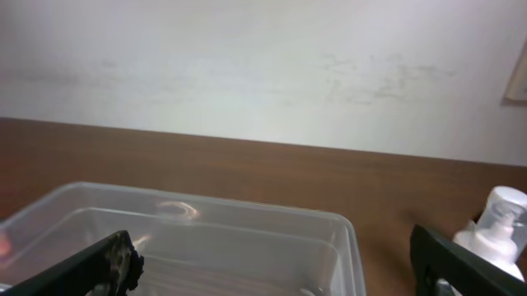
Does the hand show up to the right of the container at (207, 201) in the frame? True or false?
true
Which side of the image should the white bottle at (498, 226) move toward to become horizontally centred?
left
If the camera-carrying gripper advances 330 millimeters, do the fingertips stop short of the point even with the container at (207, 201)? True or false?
false
